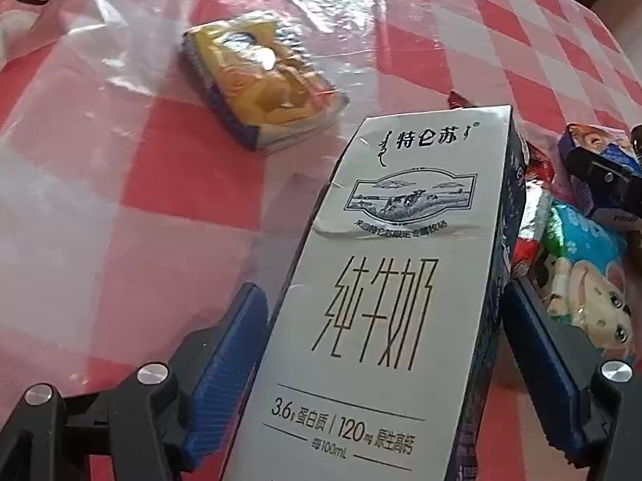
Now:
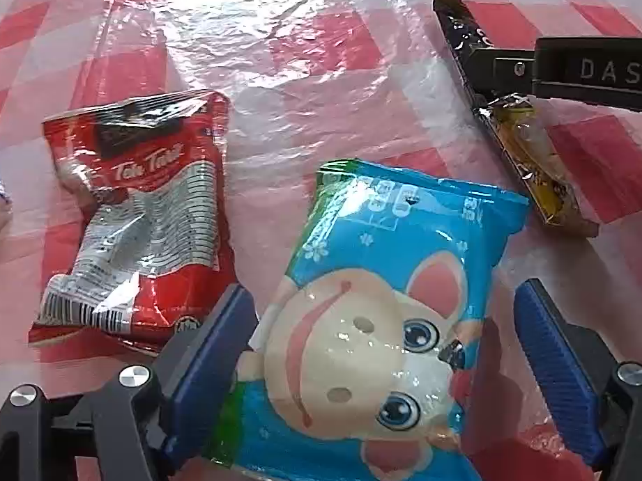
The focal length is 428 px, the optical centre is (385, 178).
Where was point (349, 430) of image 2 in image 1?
[615, 320]
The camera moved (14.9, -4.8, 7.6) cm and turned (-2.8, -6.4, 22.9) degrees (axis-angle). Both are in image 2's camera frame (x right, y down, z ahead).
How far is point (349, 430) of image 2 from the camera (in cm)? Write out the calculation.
In image 1: (615, 320)
Lens distortion: too large to triangulate
Depth by eye ≈ 8.2 cm
